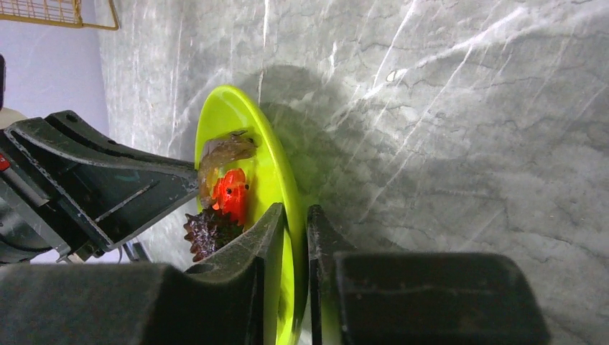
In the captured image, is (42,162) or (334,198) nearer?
(334,198)

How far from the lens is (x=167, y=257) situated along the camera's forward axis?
1.301ft

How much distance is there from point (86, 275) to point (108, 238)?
0.219 m

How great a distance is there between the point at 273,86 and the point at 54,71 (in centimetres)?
54.8

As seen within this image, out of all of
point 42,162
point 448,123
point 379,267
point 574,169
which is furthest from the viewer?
point 42,162

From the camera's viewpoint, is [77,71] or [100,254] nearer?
[100,254]

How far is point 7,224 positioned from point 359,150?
0.791 feet

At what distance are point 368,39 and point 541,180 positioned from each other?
7.4 centimetres

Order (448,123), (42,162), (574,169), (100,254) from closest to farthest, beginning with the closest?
(574,169), (448,123), (42,162), (100,254)

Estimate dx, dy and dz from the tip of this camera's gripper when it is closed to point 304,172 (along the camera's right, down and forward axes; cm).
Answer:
(0.3, -1.8, 0.7)

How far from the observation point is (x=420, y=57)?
0.334 ft

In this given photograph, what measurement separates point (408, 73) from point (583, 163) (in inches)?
2.16

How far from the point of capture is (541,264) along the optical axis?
0.278 feet

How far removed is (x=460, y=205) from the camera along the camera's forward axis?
99 mm

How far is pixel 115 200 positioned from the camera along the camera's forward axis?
0.219 m

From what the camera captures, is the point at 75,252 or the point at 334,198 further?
the point at 75,252

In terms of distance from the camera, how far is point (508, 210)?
8.9 cm

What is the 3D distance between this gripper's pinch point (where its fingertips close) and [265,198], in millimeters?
30

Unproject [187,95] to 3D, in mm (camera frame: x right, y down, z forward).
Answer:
(-102, -62, 258)

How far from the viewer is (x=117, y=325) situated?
1.17 inches

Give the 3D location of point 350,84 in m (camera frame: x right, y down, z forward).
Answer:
(0.016, -0.035, 0.126)

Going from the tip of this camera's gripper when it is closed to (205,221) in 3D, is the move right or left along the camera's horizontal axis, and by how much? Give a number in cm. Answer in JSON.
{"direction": "left", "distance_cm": 5.4}

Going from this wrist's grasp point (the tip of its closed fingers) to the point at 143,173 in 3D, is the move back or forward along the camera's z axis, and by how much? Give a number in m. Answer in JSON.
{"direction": "forward", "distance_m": 0.067}

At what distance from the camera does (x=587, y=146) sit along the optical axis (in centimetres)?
7.4

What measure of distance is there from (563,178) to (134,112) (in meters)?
0.452

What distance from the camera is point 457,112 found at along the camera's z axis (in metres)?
0.096

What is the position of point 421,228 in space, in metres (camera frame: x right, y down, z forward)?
(0.040, 0.020, 0.112)
